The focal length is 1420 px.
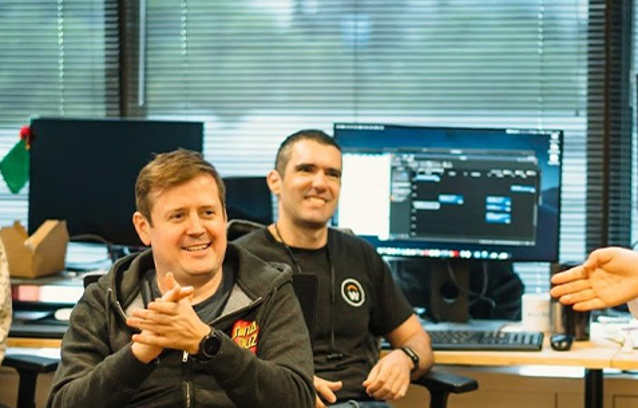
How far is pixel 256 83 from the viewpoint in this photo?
453 cm

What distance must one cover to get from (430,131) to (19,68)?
1525 mm

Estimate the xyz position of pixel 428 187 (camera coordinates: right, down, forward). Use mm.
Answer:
(304, -44, 3922)

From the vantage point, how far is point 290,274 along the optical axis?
9.40ft

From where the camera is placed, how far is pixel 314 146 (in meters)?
3.48

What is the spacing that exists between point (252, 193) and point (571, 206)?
987 millimetres

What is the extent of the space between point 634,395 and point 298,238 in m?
1.10

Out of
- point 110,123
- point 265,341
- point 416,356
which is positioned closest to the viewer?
point 265,341

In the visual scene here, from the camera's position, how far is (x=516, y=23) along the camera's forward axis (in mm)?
4299

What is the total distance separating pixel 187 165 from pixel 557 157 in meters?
1.43

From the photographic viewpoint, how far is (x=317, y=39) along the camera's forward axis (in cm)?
447

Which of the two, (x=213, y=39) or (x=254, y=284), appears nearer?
(x=254, y=284)

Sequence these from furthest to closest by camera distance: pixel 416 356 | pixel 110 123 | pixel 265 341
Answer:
pixel 110 123 > pixel 416 356 > pixel 265 341

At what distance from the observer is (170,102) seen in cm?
461

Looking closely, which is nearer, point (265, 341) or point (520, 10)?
point (265, 341)

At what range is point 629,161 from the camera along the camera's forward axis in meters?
4.23

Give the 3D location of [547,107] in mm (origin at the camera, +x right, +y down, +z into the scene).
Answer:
(692, -292, 4284)

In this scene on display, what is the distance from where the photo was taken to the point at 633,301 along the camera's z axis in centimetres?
225

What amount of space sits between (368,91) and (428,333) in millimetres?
1040

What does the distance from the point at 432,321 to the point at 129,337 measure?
138 centimetres

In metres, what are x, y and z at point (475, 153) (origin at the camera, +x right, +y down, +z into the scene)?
(0.43, -0.14, 3.92)

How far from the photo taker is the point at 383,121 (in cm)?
443
